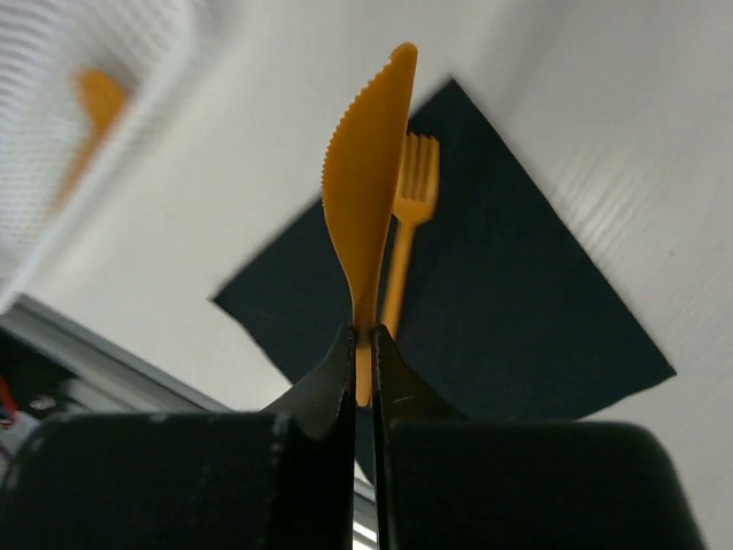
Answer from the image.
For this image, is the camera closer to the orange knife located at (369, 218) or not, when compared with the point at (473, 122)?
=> Yes
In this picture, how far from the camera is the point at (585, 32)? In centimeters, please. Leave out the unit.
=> 19.3
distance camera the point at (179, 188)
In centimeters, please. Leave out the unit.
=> 27.9
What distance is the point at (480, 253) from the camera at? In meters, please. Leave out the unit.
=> 0.243
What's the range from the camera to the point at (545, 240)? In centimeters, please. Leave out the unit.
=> 23.1
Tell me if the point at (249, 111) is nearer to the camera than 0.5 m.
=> Yes
